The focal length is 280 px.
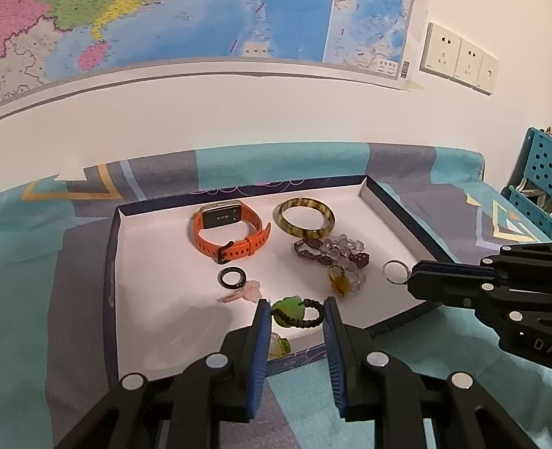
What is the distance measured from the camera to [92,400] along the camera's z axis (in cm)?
13.3

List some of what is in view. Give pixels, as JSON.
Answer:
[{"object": "green-charm bracelet", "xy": [293, 311]}]

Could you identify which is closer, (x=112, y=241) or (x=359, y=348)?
(x=359, y=348)

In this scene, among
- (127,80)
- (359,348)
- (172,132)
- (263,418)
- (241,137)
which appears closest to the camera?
(359,348)

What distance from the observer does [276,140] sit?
0.363 m

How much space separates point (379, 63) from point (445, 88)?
16.6 centimetres

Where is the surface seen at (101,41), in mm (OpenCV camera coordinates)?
(-190, -196, 209)

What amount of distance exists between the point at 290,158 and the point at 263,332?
0.970 ft

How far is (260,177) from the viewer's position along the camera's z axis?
0.361m

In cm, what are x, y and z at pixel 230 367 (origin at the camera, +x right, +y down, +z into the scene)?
(-1.4, 4.2, 7.5)

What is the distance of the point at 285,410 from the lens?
15.3 centimetres

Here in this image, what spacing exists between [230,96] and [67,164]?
0.218 m

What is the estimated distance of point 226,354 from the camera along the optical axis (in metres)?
0.081

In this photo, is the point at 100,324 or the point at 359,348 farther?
the point at 100,324

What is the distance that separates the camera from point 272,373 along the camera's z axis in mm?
167

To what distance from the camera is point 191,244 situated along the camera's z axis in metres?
0.259

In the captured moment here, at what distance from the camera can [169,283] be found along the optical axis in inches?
8.70

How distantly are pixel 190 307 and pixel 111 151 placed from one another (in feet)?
0.715
